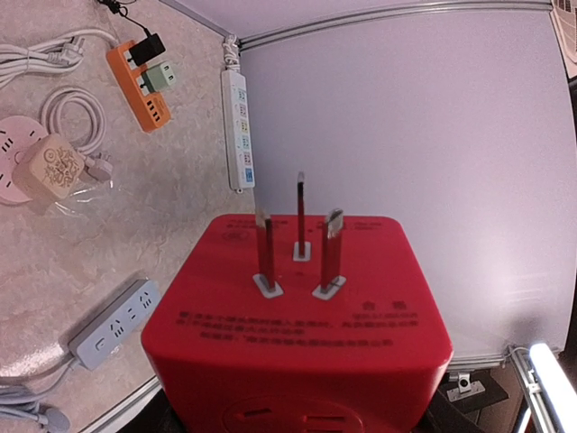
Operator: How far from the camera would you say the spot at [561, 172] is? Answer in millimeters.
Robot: 637 mm
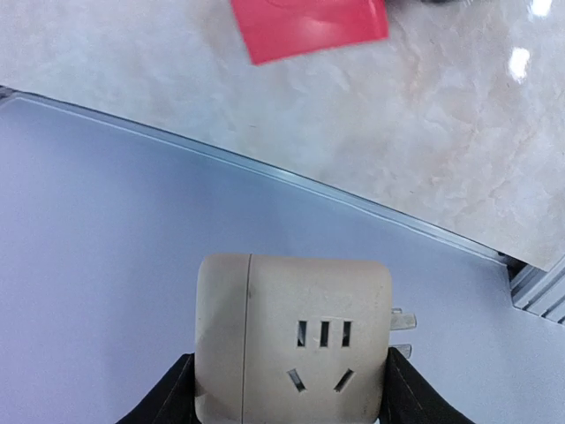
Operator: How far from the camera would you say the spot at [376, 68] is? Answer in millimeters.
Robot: 157 mm
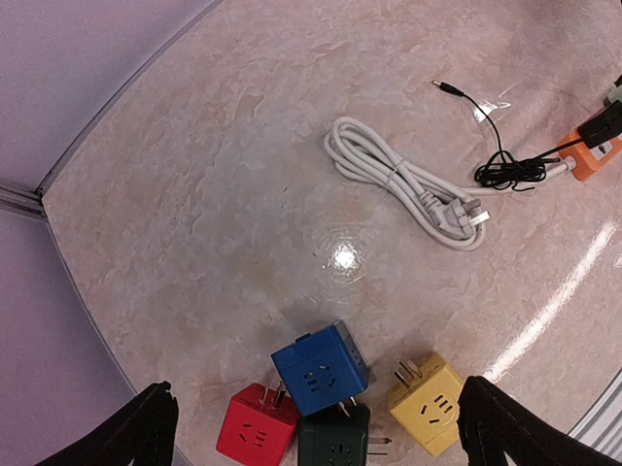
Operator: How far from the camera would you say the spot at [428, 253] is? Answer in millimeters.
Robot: 308 mm
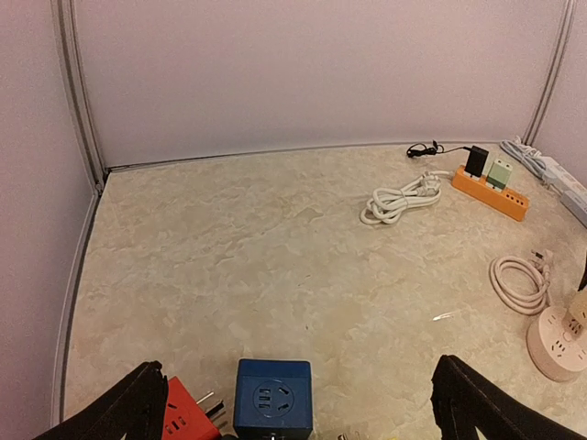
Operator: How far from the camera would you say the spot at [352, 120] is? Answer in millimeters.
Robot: 657 mm
